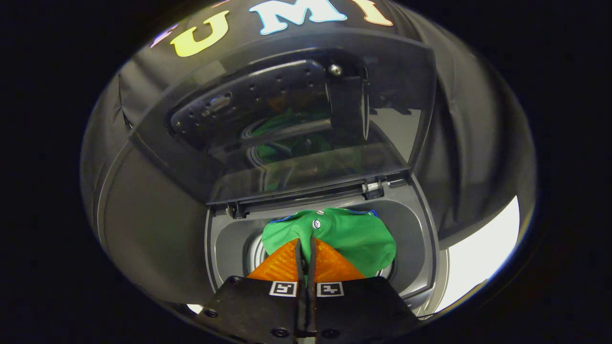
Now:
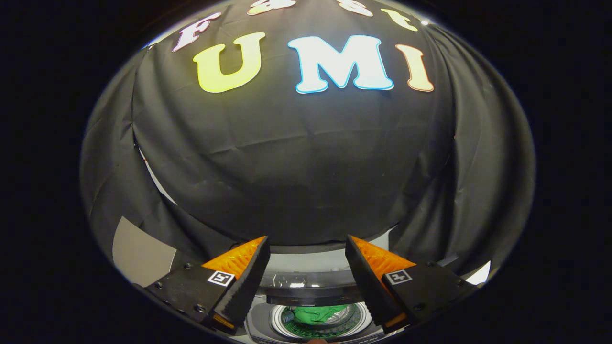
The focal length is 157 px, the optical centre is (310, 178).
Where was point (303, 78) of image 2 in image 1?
[265, 25]
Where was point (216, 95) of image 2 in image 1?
[192, 56]
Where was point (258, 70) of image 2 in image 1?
[226, 31]
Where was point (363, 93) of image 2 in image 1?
[320, 25]
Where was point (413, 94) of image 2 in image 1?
[372, 26]
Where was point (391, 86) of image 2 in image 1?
[345, 17]
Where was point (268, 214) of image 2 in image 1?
hidden
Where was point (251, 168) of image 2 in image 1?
hidden
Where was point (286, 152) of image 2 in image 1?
hidden
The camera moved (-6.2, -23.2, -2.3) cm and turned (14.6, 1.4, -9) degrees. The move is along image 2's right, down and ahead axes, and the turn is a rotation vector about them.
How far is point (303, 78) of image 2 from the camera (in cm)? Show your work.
In image 1: (265, 25)
Lens distortion: too large to triangulate
Estimated depth ≈ 46.6 cm
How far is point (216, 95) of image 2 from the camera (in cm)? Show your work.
In image 1: (192, 56)
Lens distortion: too large to triangulate
Estimated depth ≈ 47.0 cm
